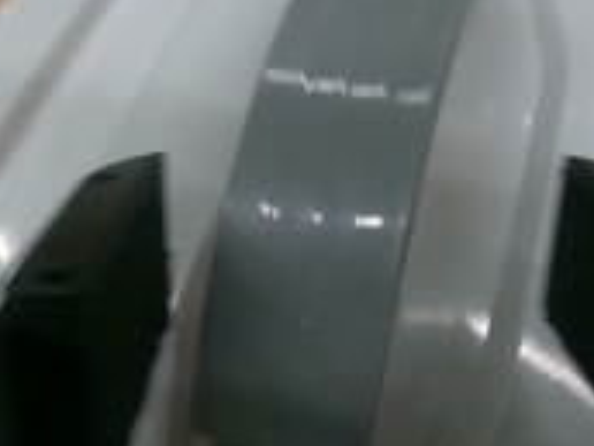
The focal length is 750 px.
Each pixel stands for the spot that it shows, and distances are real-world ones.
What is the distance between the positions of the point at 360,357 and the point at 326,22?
46 millimetres

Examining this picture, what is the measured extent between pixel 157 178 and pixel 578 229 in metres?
0.05

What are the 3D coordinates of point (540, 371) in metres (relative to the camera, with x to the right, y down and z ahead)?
(0.041, 0.025, 0.129)

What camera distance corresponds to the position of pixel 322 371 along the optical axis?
9.3cm

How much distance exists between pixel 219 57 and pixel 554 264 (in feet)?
0.29

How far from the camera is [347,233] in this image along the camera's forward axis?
94mm

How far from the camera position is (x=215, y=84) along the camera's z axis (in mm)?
154

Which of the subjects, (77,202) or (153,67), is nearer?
(77,202)

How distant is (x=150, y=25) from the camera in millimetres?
161

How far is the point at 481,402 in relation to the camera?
0.411ft

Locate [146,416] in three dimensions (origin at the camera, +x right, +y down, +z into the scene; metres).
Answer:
(-0.020, 0.026, 0.102)

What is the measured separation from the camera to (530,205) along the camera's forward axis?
0.14m

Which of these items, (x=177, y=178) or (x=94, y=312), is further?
(x=177, y=178)

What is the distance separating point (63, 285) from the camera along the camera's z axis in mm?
68

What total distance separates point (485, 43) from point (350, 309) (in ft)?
0.30

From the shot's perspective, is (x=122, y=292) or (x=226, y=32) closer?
(x=122, y=292)

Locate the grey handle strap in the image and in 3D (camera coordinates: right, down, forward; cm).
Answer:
[340,233], at (0.5, 0.1, 9.4)

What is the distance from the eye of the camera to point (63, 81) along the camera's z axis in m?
0.15
